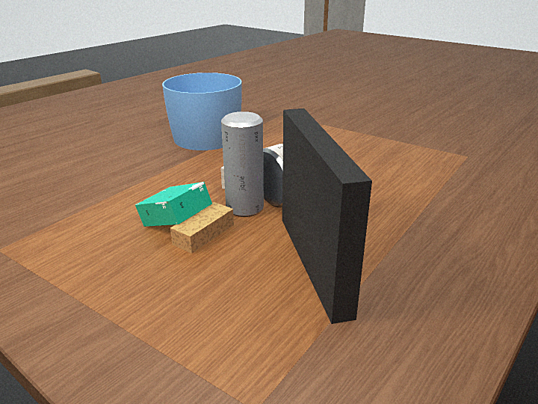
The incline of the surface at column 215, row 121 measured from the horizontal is 85 deg.
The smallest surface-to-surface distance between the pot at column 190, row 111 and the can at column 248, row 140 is 19 cm.
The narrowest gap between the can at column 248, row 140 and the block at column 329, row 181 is 3 cm.
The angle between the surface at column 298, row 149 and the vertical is 0 deg.
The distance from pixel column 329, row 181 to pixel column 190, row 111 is 45 cm.
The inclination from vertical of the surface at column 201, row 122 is 5 deg.
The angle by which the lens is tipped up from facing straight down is 61 deg.
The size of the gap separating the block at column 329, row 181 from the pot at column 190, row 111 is 27 cm.
